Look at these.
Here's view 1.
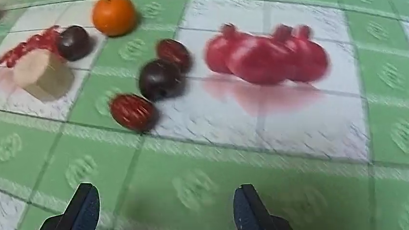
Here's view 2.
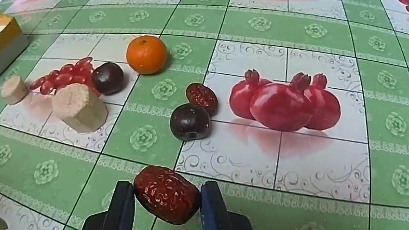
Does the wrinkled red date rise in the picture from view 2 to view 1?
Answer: yes
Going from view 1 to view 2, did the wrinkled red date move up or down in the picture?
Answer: down
